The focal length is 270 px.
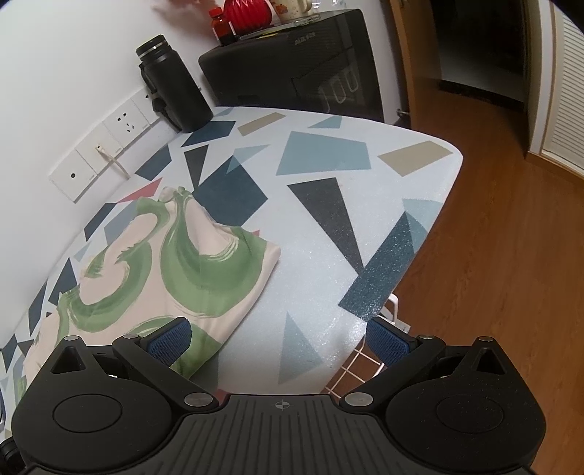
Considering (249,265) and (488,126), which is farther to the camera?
(488,126)

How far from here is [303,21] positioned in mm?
344

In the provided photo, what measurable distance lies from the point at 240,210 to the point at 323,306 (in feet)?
0.563

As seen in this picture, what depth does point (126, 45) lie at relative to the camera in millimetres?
405

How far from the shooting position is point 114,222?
0.465m

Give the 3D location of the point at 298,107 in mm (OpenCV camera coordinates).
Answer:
(34, -283, 473)

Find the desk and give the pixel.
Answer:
(328, 233)

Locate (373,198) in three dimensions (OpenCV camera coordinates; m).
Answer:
(0.099, -0.060, 0.275)

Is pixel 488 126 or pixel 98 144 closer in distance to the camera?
pixel 98 144

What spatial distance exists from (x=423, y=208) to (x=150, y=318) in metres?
0.300

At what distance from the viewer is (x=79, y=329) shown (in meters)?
0.300

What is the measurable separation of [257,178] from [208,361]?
243mm

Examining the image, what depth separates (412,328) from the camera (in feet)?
2.839

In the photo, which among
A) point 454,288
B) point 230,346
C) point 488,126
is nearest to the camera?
point 230,346

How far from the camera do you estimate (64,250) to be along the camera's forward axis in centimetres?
51.5

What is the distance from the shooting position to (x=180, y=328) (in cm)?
11.9

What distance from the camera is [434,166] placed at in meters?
0.272

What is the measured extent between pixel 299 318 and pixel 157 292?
0.154 m
